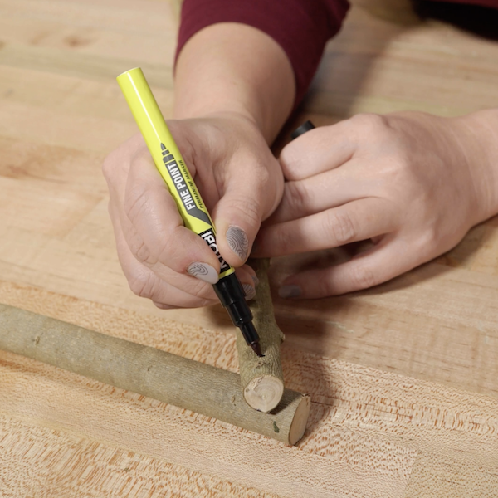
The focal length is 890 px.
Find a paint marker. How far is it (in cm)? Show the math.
Location: (184, 194)
Edge pixels: (127, 72), (261, 353)
Span in pixels = √((261 - 127)² + (353 - 72)²) = 311 px
True span ≈ 13.4 cm
Depth = focal length · true span / span in pixels = 890 · 13.4 / 311 = 38.3 cm
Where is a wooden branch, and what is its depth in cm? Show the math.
Location: (270, 342)
Edge pixels: (261, 259), (261, 410)
Span in pixels = 410 - 259 = 151 px
True span ≈ 6.4 cm
Depth = focal length · true span / span in pixels = 890 · 6.4 / 151 = 37.7 cm
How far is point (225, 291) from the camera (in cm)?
37.4
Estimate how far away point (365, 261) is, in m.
0.446
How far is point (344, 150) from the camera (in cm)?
45.9
